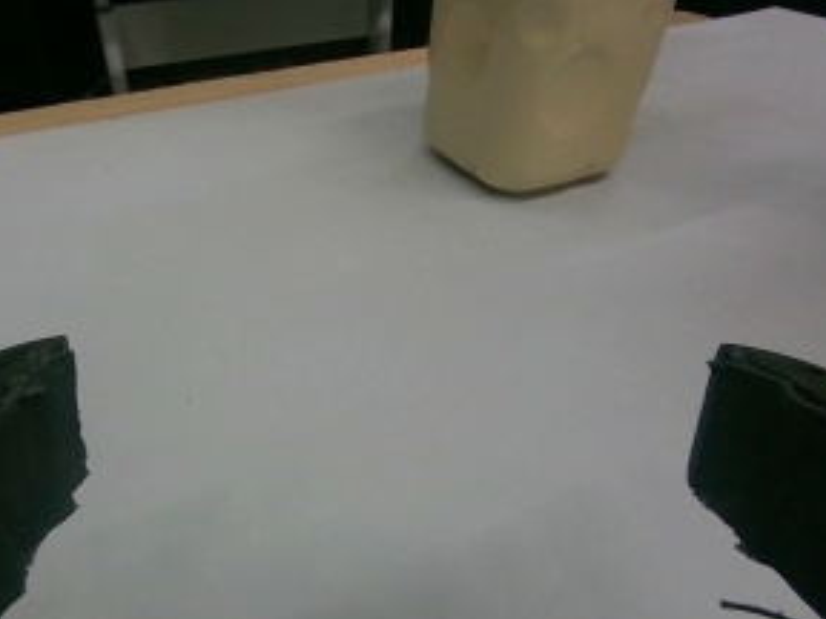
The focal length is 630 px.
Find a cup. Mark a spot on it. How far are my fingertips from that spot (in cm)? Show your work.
Where the fingertips would meet: at (380, 382), depth ≈ 11.4 cm
Cup: at (543, 84), depth ≈ 25.8 cm
Ahead = object depth - fingertip depth = 25.8 - 11.4 = 14.4 cm
Right of the fingertips ≈ 8.0 cm
Down from the fingertips ≈ -11.4 cm
Distance = sqrt(ahead^2 + right^2 + down^2) = sqrt(14.4^2 + 8.0^2 + (-11.4)^2) = 20.0 cm
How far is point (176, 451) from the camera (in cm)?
18.5
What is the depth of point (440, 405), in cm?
19.8
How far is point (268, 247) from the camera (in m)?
0.266
